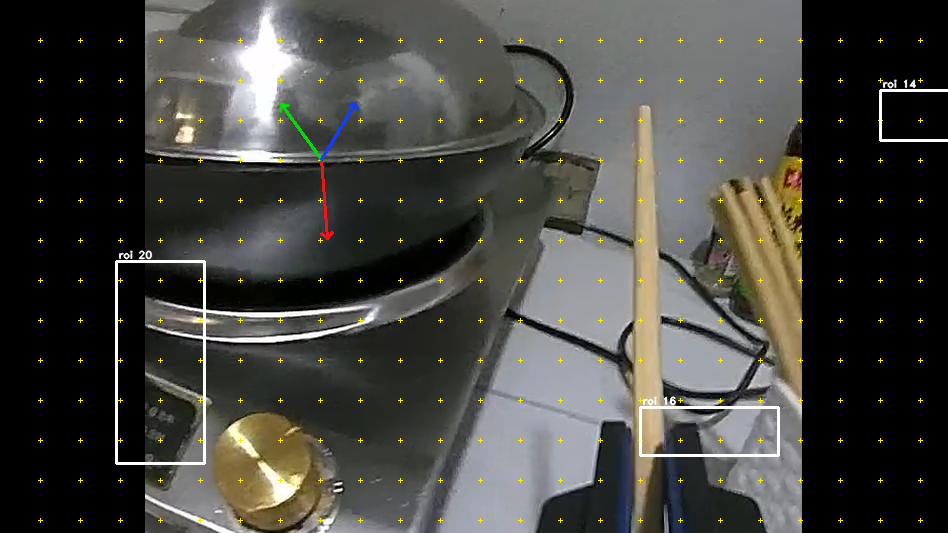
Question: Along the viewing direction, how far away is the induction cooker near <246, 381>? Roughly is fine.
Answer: Somewhere near 260 millimetres.

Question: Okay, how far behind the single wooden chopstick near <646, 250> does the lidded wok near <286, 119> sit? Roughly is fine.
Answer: It's 88 millimetres farther away.

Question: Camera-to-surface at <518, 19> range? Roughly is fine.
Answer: It's about 559 millimetres away.

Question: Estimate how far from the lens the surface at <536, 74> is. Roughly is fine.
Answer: Maybe 576 millimetres.

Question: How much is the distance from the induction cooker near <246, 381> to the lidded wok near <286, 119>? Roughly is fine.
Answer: Straight line: 112 millimetres.

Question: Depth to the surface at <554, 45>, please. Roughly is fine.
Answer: The camera is 563 millimetres from the surface at <554, 45>.

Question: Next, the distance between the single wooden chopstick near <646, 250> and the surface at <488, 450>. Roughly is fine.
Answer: Somewhere around 220 millimetres.

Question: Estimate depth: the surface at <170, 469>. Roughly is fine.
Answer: About 223 millimetres from the camera.

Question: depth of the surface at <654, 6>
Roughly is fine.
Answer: 523 millimetres or so.

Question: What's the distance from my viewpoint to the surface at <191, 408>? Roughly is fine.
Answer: Its depth is about 244 millimetres.

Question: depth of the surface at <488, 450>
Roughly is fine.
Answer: It's about 349 millimetres away.

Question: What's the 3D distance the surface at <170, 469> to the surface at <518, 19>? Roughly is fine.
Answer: They're about 487 millimetres apart.

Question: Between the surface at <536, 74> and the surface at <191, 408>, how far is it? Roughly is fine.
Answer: Best guess: 450 millimetres.

